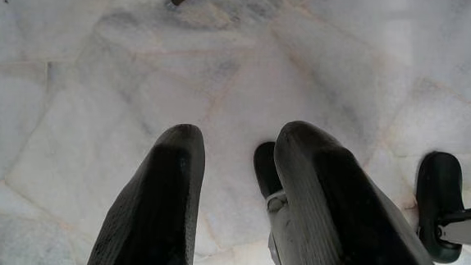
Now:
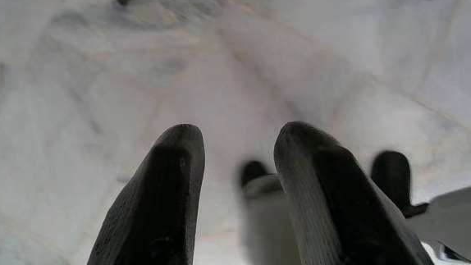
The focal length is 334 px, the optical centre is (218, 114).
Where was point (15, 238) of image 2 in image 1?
[64, 237]
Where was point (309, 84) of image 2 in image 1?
[366, 88]
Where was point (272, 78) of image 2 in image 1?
[327, 82]
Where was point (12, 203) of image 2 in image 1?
[62, 202]
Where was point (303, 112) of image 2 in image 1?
[359, 118]
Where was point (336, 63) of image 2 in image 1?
[395, 68]
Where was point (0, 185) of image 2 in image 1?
[49, 184]
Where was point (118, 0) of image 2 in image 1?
[170, 0]
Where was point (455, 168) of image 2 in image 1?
out of view
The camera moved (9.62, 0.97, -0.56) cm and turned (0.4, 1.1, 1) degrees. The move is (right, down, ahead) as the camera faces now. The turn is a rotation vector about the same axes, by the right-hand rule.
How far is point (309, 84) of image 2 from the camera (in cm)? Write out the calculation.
Same point in image 1: (366, 88)
Lens distortion: small
Corrected for the turn = (366, 88) rotated by (-0.4, -1.1, -1) degrees = (358, 88)
Disparity in x = 358 − 309 = 49 px
Pixels from centre = 358 − 218 = 140 px
Depth = (focal length × move right − pixels from centre × move ahead) / disparity = (334 × 9.62 − 140 × (-0.56)) / 49 = (3213.08 − (-78.4)) / 49 = 3291.48 / 49 = 67.2 cm
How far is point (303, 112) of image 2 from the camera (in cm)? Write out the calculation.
Same point in image 1: (359, 118)
Lens distortion: small
Corrected for the turn = (359, 118) rotated by (-0.4, -1.1, -1) degrees = (352, 118)
Disparity in x = 352 − 303 = 49 px
Pixels from centre = 352 − 218 = 134 px
Depth = (focal length × move right − pixels from centre × move ahead) / disparity = (334 × 9.62 − 134 × (-0.56)) / 49 = (3213.08 − (-75.04)) / 49 = 3288.12 / 49 = 67.1 cm
